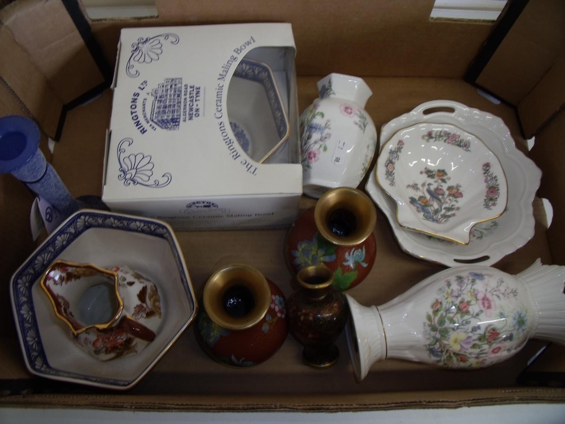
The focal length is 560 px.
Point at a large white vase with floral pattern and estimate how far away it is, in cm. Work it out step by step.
Position in the image: (336, 135)
Endpoints: (318, 198), (347, 75)
Span in pixels = sqrt((347 - 318)^2 + (198 - 75)^2) = 126 px
Real span: about 14.0 cm
Distance from the camera = focal length * real span / span in pixels = 560 * 14.0 / 126 = 62.2 cm
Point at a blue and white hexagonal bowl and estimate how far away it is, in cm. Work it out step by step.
Position in the image: (101, 252)
Endpoints: (29, 367), (171, 228)
Span in pixels = sqrt((171 - 29)^2 + (367 - 228)^2) = 199 px
Real span: about 20.2 cm
Distance from the camera = focal length * real span / span in pixels = 560 * 20.2 / 199 = 56.8 cm
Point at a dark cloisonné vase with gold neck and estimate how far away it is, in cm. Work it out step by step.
Position in the image: (317, 315)
Endpoints: (314, 265), (321, 367)
Span in pixels = sqrt((321 - 314)^2 + (367 - 265)^2) = 102 px
Real span: about 9.8 cm
Distance from the camera = focal length * real span / span in pixels = 560 * 9.8 / 102 = 53.8 cm
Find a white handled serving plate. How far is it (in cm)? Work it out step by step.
Position in the image: (486, 232)
Endpoints: (445, 100), (489, 264)
Span in pixels = sqrt((489 - 445)^2 + (264 - 100)^2) = 170 px
Real span: about 19.7 cm
Distance from the camera = focal length * real span / span in pixels = 560 * 19.7 / 170 = 64.9 cm
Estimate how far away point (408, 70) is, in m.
0.752
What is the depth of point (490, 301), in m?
0.539
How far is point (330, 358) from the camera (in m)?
0.601
